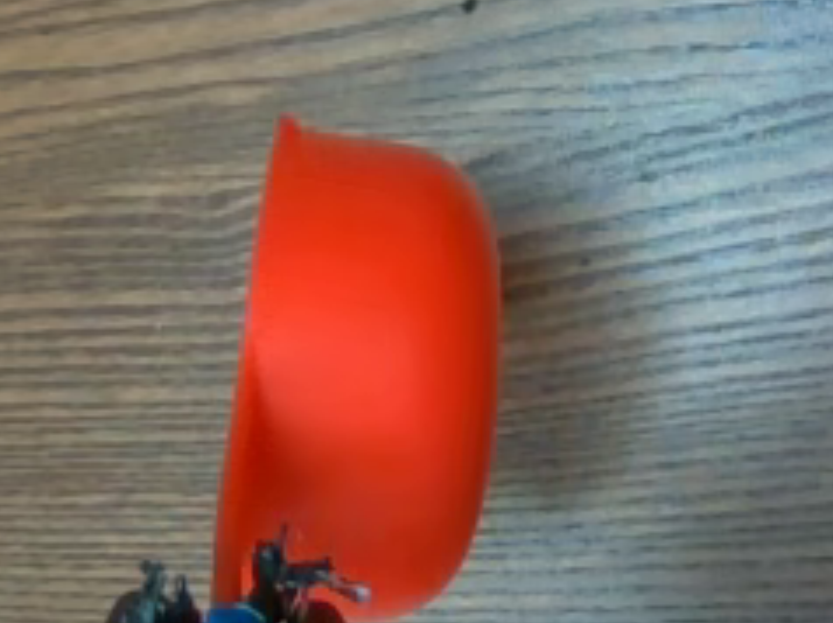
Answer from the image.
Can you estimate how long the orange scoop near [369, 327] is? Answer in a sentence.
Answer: I'd put the orange scoop near [369, 327] at 2.2 inches.
